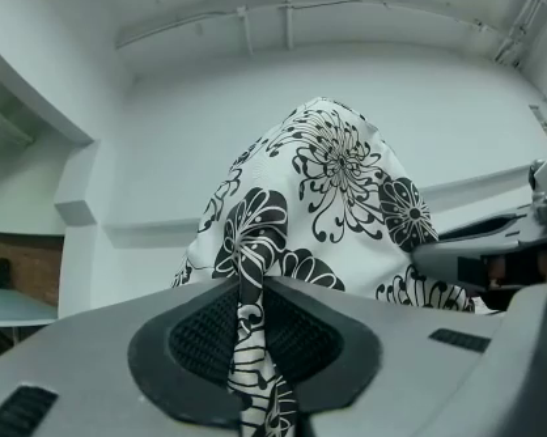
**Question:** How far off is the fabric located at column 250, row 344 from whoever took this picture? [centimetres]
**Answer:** About 9.6 cm

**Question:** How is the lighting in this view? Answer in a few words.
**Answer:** Fairly even, slightly dim indoor light.

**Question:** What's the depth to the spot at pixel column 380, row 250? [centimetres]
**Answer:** About 15.6 cm

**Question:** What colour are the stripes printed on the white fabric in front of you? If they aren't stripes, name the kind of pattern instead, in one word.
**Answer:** Floral

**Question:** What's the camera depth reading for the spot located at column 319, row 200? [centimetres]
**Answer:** About 13.7 cm

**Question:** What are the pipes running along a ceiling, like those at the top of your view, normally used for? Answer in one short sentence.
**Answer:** They are normally used to carry things such as water or electrical wiring through a building.

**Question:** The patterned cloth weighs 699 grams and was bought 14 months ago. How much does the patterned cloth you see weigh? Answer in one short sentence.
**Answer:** The patterned cloth weighs 699 grams.

